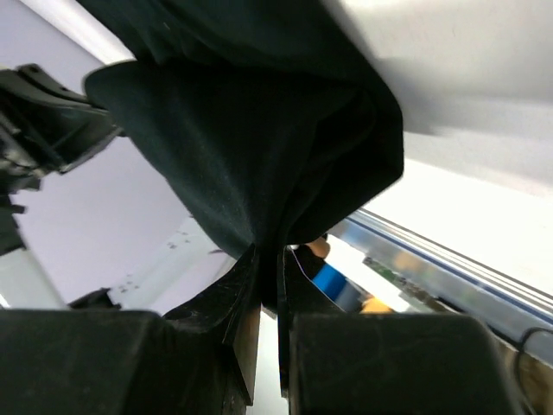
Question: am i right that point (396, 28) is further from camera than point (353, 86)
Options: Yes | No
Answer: No

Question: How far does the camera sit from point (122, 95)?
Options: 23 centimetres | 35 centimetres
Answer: 23 centimetres

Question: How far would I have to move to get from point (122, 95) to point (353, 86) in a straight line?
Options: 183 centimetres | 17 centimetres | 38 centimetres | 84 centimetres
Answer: 17 centimetres

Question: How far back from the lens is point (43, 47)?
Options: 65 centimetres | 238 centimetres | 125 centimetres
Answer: 65 centimetres

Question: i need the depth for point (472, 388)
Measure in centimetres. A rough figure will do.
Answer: 3 centimetres

